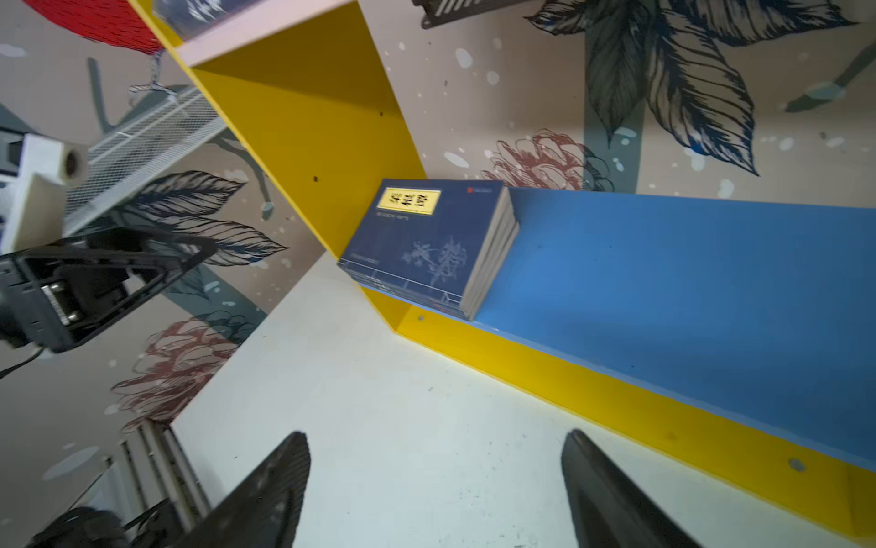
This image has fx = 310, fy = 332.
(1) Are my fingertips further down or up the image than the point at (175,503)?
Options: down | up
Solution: up
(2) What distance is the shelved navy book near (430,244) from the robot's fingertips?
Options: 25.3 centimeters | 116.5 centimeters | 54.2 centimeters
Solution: 25.3 centimeters
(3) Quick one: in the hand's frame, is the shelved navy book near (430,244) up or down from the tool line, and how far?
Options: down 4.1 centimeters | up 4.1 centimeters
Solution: down 4.1 centimeters
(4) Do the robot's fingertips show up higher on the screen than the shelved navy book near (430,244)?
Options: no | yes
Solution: no
